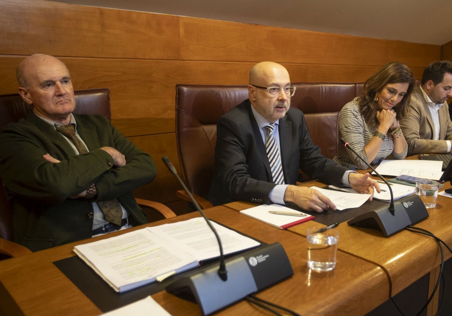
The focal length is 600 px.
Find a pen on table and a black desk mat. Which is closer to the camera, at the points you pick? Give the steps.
Pen on table: at (287, 213), depth ≈ 175.0 cm
Black desk mat: at (107, 292), depth ≈ 131.0 cm
Depths: 131.0 < 175.0
Answer: black desk mat
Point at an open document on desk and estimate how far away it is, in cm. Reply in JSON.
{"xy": [158, 251], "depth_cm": 146.2}
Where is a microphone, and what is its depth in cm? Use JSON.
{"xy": [210, 226], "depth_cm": 128.8}
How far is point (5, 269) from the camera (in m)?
1.425
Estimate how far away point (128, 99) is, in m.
2.782
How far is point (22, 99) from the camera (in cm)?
213.0
